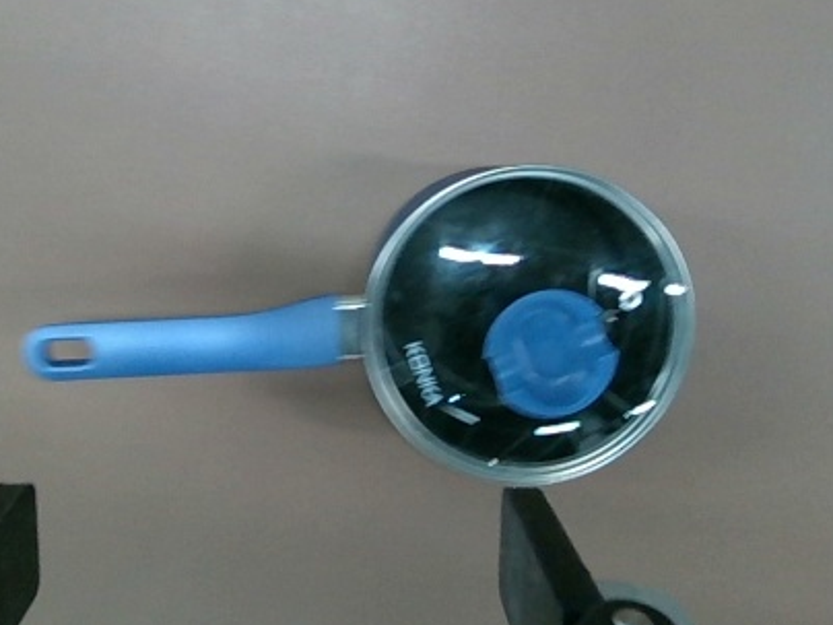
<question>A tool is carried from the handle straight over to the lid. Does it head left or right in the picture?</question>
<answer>Right</answer>
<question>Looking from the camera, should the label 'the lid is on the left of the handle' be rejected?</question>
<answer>Yes</answer>
